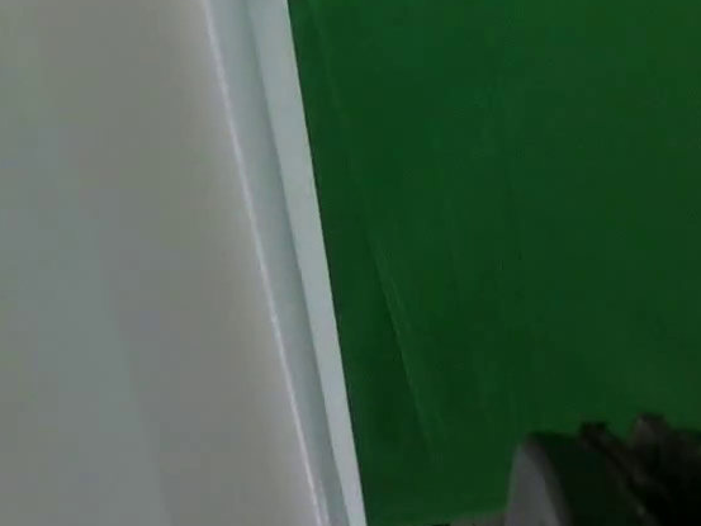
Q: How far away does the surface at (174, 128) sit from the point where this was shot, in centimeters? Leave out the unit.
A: 35
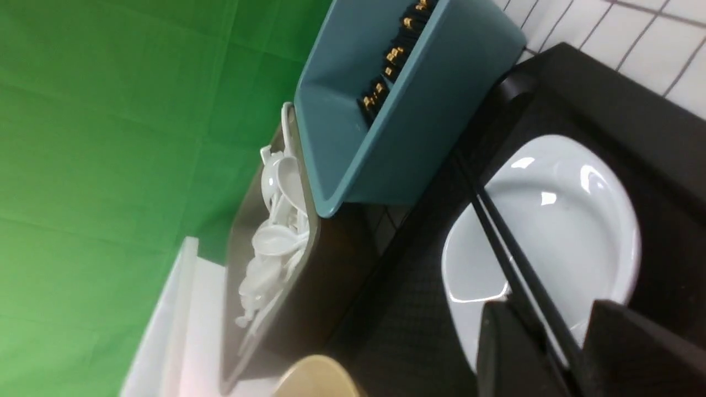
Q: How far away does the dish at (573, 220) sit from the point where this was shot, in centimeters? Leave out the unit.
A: 27
